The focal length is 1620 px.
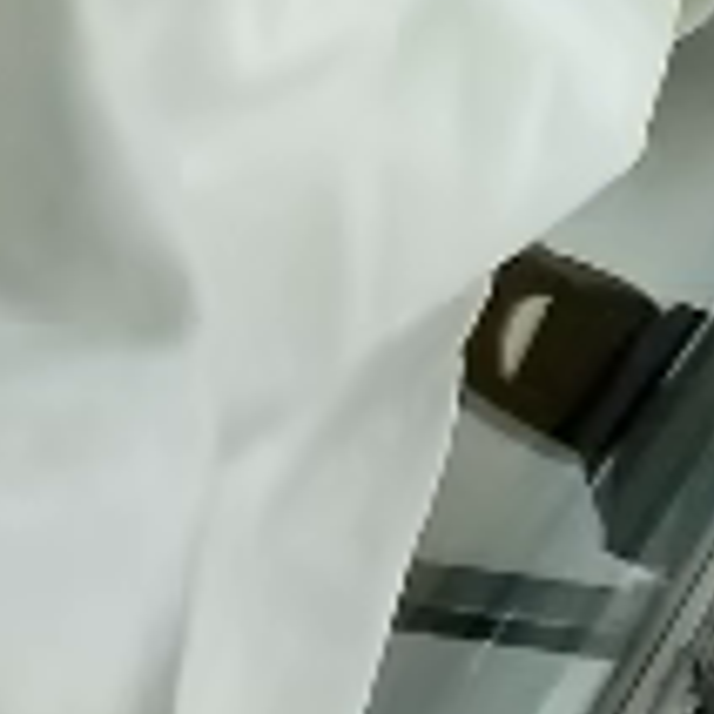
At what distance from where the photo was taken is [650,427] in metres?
0.558

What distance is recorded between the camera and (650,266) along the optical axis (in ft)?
1.673

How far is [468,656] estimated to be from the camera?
470 mm

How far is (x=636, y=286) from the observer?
1.656 ft

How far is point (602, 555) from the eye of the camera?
54.2cm

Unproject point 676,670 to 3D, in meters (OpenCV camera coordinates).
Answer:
(0.124, 0.121, 0.629)

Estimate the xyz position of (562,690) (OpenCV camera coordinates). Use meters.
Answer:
(0.067, 0.109, 0.535)

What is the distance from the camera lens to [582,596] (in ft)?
1.755

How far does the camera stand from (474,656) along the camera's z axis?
0.475 meters

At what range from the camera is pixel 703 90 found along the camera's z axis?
0.493 meters

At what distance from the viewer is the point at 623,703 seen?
0.614 m
